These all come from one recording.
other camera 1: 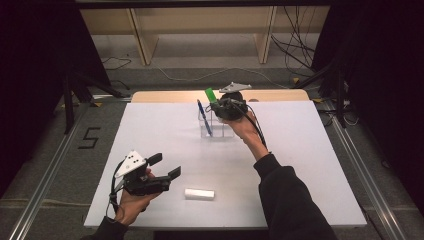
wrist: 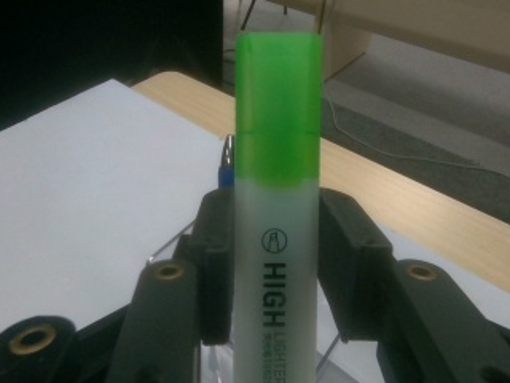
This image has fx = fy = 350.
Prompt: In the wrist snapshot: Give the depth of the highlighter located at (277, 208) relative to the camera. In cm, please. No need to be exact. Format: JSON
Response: {"result_cm": 8}

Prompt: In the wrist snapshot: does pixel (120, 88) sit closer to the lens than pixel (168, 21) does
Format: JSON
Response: {"result": true}

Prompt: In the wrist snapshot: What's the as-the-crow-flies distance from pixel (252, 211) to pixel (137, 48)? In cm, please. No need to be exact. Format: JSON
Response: {"result_cm": 117}

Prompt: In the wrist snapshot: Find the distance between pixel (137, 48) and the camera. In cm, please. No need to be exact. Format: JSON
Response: {"result_cm": 109}

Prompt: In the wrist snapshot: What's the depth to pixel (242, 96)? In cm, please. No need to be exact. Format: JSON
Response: {"result_cm": 8}

